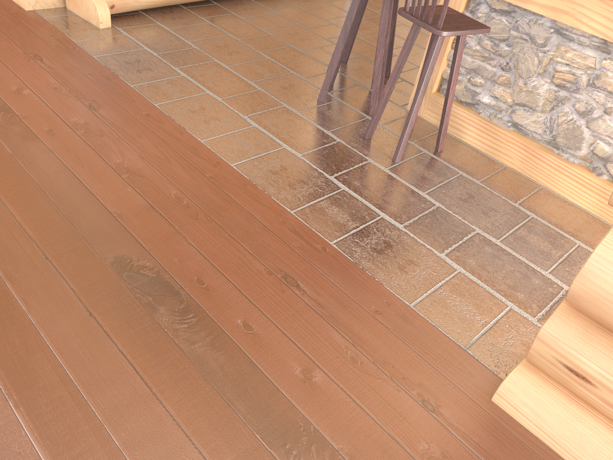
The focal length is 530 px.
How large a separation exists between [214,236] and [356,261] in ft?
2.32

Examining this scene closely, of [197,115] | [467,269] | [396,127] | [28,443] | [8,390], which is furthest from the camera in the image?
[396,127]

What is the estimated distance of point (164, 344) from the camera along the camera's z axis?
2067mm

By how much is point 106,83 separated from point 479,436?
3129mm

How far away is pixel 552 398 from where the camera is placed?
2010 millimetres

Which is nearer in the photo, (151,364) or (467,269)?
(151,364)

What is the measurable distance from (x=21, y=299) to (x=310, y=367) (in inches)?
46.8

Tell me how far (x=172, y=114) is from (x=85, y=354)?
6.21 feet

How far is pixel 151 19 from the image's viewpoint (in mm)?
4629

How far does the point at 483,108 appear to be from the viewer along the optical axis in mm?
3706

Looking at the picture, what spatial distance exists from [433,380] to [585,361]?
564mm

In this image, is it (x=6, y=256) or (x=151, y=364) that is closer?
(x=151, y=364)

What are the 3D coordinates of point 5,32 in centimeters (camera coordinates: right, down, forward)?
(-225, -147, 396)

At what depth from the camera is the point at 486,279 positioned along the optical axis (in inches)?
106

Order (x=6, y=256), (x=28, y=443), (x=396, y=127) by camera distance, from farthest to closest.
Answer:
(x=396, y=127)
(x=6, y=256)
(x=28, y=443)

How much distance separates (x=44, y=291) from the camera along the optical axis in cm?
217

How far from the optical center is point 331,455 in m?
1.83

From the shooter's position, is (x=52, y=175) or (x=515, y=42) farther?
(x=515, y=42)

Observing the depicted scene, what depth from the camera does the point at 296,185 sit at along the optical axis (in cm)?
305

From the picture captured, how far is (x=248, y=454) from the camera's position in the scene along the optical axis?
70.3 inches

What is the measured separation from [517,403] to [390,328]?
577 mm

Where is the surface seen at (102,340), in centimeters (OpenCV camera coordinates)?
(-78, 42, 204)

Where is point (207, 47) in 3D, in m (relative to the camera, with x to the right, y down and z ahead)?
(-0.81, -1.50, 4.36)
